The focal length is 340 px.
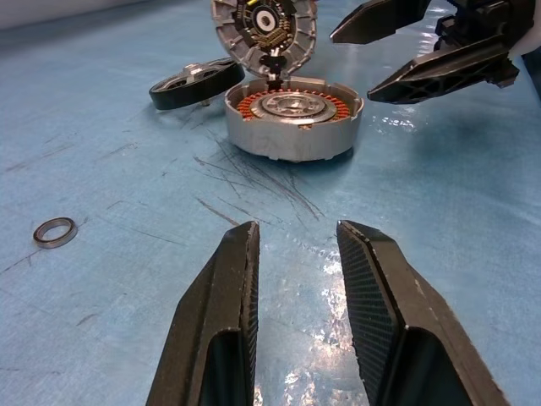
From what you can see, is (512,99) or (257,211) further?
(512,99)

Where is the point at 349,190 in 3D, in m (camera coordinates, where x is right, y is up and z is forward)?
(0.047, 0.010, 0.202)

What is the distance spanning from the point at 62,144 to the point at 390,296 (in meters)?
0.267

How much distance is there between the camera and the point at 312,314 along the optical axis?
0.457 feet

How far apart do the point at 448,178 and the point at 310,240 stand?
4.21 inches

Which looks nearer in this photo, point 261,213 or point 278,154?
point 261,213

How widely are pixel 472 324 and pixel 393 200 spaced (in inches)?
3.17

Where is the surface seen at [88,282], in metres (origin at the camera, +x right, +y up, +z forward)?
(-0.085, -0.034, 0.152)

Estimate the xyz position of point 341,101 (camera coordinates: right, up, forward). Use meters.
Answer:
(0.051, 0.078, 0.241)

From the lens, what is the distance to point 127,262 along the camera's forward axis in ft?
0.529

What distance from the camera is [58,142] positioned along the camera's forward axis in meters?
0.250

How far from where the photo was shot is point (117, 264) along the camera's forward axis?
16.0cm

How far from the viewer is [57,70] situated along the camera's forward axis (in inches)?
15.04

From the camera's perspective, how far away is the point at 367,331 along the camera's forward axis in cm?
7.6

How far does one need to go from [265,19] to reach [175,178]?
14.2 centimetres

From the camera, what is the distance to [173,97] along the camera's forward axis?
0.259 meters

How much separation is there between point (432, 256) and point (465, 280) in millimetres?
18

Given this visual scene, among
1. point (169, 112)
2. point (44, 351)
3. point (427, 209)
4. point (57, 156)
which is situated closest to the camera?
point (44, 351)

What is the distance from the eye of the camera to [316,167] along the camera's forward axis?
0.727 ft

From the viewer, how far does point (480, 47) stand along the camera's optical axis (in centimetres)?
19.2

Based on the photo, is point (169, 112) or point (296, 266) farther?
point (169, 112)

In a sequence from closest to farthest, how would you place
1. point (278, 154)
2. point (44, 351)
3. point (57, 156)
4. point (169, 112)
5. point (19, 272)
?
point (44, 351) → point (19, 272) → point (278, 154) → point (57, 156) → point (169, 112)

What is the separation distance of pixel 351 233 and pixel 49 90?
0.373 meters
